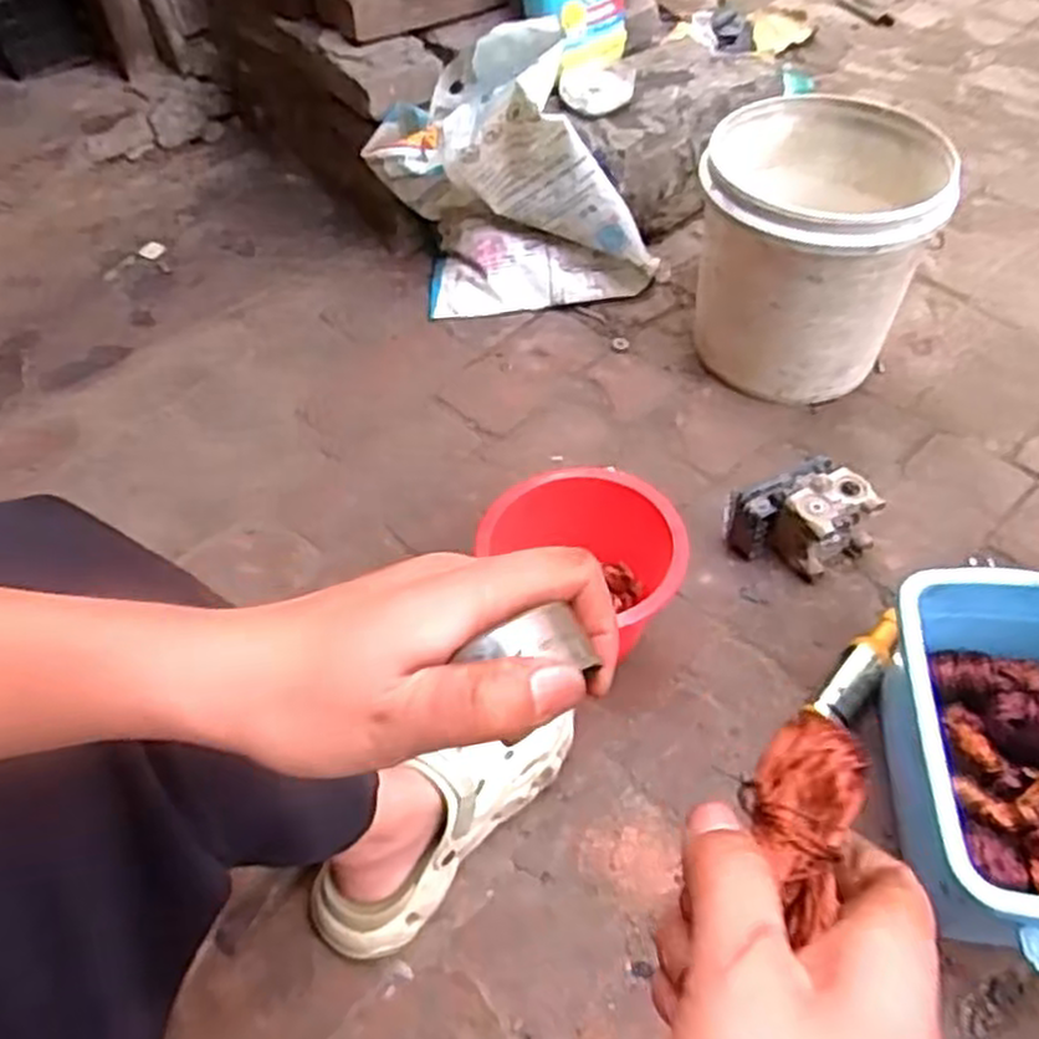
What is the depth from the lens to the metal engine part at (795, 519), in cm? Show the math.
Opposite edges: (726, 506), (885, 506)
Actual size parallel to the image plane ≈ 15.5 cm
Size in the image = 885 - 726 = 159 px
Focal length ≈ 880 px
Depth = focal length · actual size / size in the image = 880 · 15.5 / 159 = 85.8 cm
